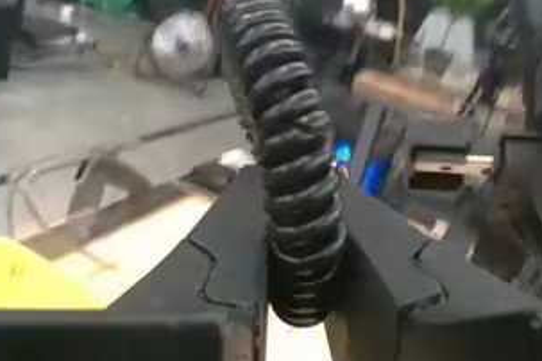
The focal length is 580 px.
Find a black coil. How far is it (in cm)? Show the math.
Position in the image: (285, 122)
Edge pixels: (258, 163), (332, 148)
Size in pixels = √((332 − 258)² + (163 − 148)²) = 76 px
Physical size ≈ 1.0 cm
Distance from the camera = focal length × physical size / size in pixels = 580 × 1.0 / 76 = 7.6 cm
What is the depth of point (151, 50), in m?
4.480
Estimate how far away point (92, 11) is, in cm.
506.0
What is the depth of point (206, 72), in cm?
449.9
